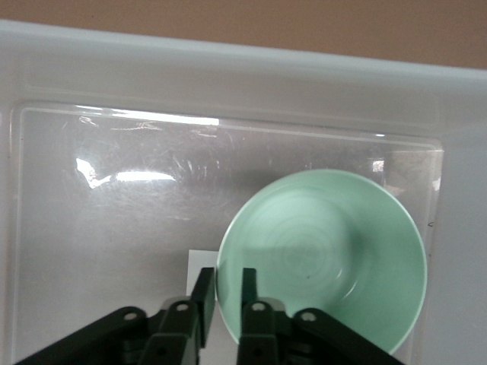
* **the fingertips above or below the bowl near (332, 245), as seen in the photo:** below
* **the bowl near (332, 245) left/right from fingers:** 7.2 centimeters right
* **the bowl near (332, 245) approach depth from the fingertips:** 4.9 centimeters
